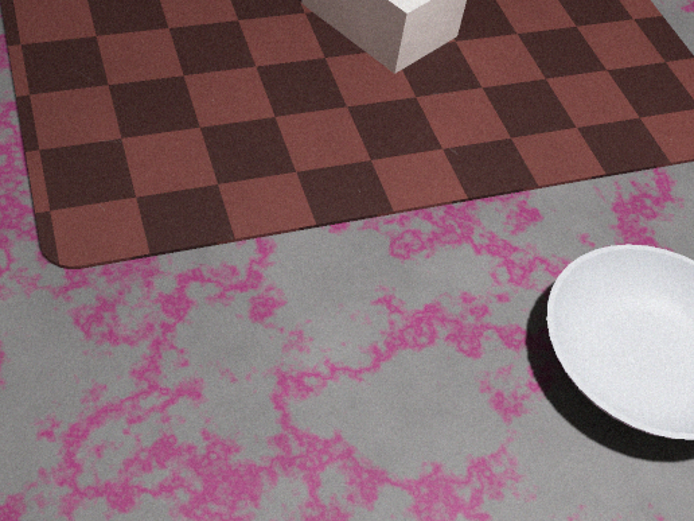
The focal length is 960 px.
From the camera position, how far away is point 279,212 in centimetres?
50.4

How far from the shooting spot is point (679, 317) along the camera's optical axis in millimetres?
489

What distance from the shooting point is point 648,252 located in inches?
19.24

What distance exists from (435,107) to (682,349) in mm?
197

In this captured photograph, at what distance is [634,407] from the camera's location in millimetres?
454

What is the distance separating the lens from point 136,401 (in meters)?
0.431

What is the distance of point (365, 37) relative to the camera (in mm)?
584

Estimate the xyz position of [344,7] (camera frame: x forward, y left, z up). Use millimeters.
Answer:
(583, 1, 154)

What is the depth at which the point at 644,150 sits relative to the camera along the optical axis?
0.566 meters

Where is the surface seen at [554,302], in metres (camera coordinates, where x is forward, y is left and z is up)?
(0.461, -0.099, -0.020)

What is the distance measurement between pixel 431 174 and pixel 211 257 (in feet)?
0.437

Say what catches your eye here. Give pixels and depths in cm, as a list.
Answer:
- bowl [659, 342]: 48.0 cm

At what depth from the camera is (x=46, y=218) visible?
0.484m
